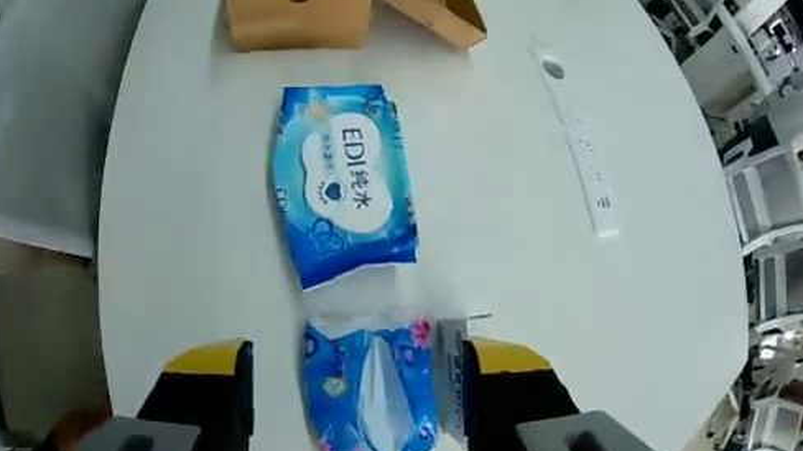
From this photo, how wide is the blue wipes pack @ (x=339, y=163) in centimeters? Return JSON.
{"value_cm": 11.8}
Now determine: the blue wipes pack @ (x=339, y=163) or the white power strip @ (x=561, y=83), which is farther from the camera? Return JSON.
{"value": "white power strip"}
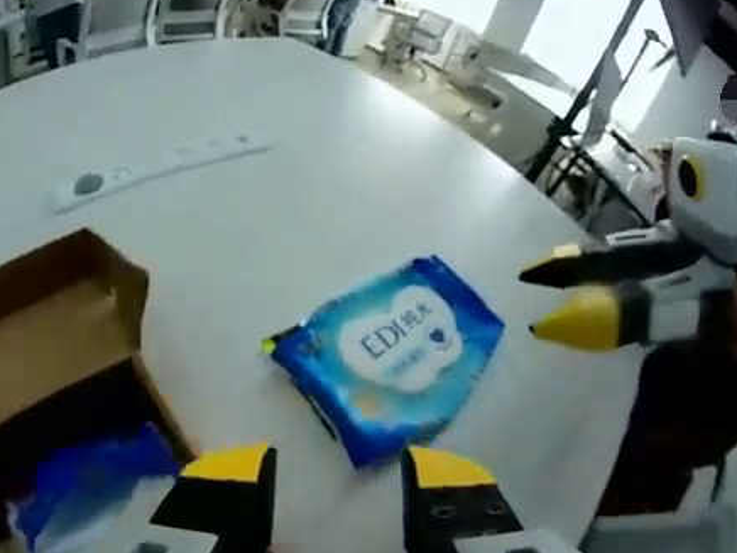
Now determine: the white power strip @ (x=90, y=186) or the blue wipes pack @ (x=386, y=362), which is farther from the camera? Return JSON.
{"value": "white power strip"}
